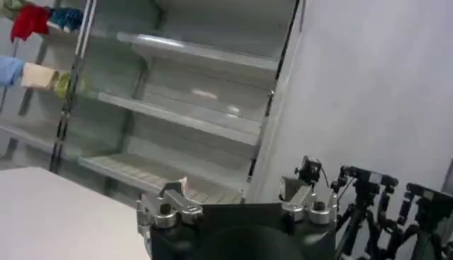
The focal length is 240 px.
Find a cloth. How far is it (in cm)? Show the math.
Pixel: (11, 64)
Opposite edges: (12, 57), (12, 85)
Size in pixels = 85 - 57 = 28 px
Real size ~ 17.0 cm
Depth = focal length * real size / size in pixels = 240 * 17.0 / 28 = 145.7 cm
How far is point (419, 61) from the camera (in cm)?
137.1
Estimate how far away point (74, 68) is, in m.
1.132
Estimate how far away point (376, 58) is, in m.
1.419
